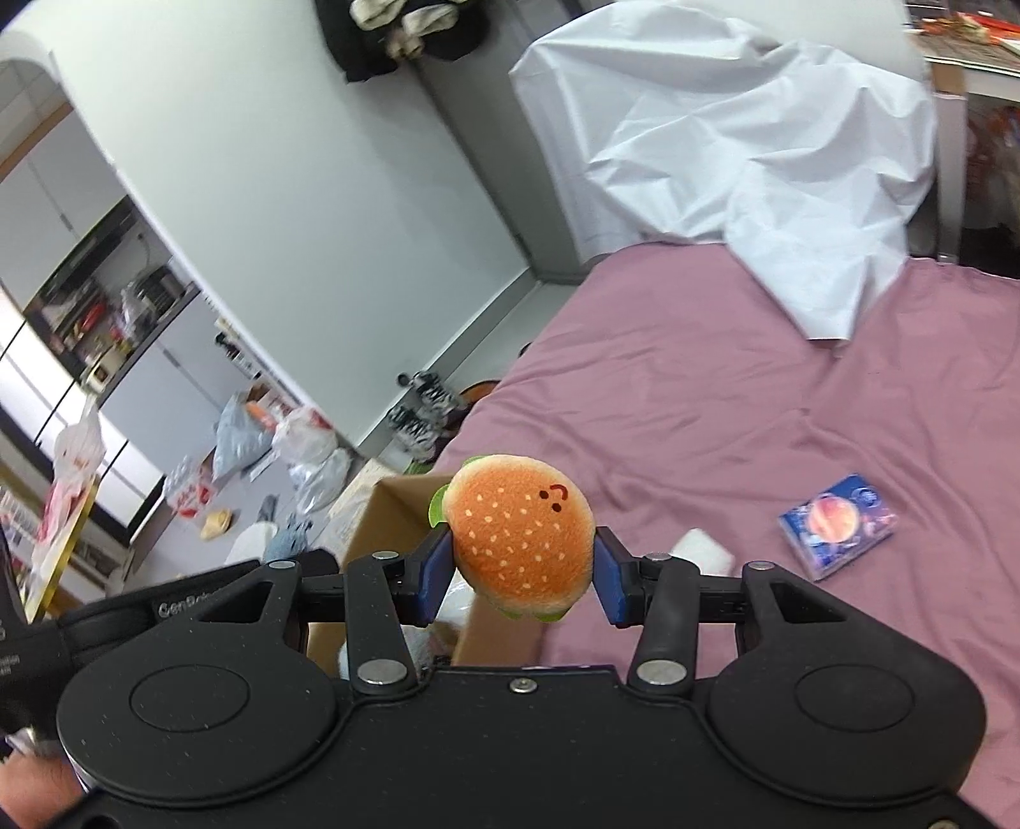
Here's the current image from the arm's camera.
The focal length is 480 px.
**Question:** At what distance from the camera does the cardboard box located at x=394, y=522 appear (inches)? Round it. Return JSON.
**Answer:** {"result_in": 17}

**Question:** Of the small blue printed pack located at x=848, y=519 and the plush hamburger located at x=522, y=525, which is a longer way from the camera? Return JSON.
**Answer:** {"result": "small blue printed pack"}

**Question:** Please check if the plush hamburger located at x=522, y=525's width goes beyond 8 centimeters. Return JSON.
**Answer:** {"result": false}

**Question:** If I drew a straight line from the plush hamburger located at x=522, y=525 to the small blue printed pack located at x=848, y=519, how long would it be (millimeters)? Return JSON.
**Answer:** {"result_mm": 253}

